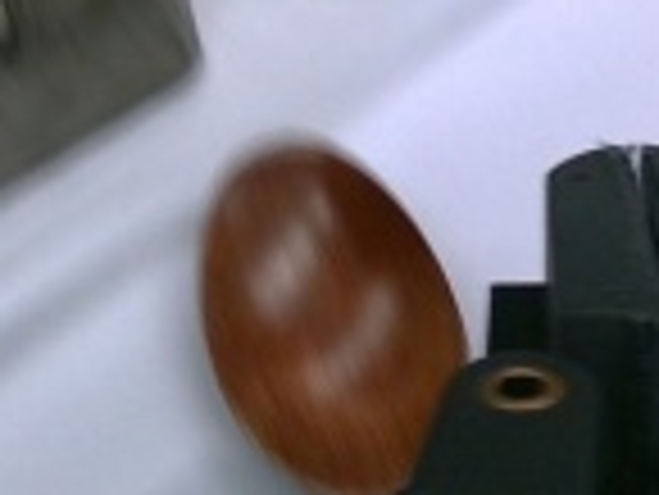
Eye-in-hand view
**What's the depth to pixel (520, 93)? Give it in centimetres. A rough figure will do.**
Approximately 21 cm.

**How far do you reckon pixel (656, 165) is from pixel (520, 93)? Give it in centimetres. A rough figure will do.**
Approximately 12 cm.

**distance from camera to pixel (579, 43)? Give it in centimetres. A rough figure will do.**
Approximately 22 cm.

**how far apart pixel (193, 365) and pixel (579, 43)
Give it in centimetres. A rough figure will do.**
Approximately 11 cm.

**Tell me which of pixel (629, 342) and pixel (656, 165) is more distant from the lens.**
Pixel (656, 165).

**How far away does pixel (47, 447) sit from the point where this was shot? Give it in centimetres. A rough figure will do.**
Approximately 18 cm.

